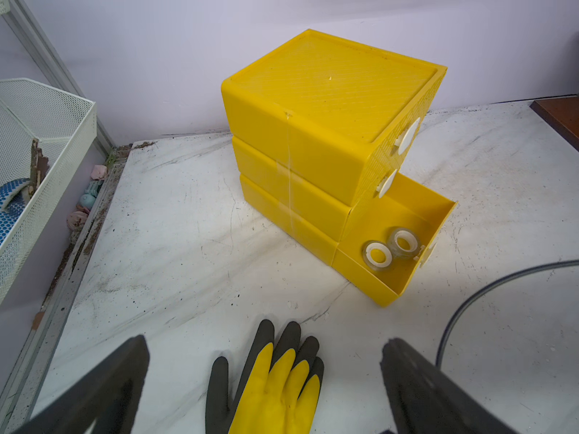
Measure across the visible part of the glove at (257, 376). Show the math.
Physical span: about 13.8 cm
Edges: (210, 376), (322, 376)
Apparent span = 322 - 210 = 112 px
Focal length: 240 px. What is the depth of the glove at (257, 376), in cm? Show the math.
Depth = focal length * physical span / apparent span = 240 * 13.8 / 112 = 29.6 cm
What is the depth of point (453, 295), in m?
0.359
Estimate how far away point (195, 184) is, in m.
0.524
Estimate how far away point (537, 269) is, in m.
0.370
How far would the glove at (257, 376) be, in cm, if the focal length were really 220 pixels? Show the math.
Depth = focal length * physical span / apparent span = 220 * 13.8 / 112 = 27.1 cm
